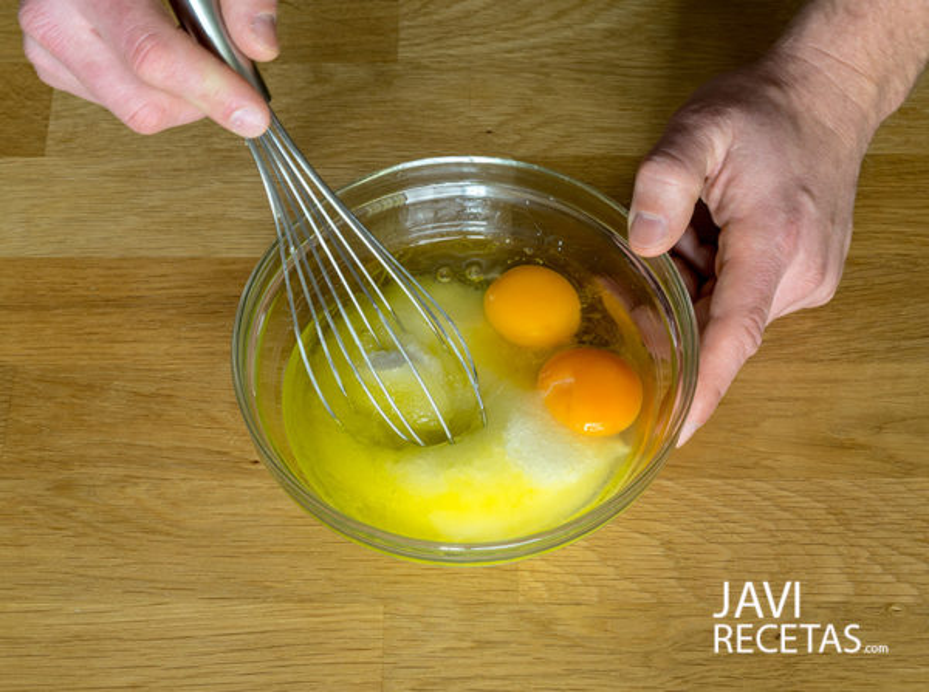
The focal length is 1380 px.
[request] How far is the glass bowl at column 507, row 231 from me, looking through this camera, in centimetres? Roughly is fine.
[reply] around 59 centimetres
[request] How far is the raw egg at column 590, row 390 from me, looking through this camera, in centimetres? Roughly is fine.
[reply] around 53 centimetres
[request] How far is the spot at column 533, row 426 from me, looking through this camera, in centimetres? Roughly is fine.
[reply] around 53 centimetres
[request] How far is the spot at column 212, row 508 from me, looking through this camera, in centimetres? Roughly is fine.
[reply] around 54 centimetres
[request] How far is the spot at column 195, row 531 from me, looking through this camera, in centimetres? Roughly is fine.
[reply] around 54 centimetres
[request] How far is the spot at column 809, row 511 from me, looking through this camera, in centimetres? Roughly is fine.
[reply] around 53 centimetres
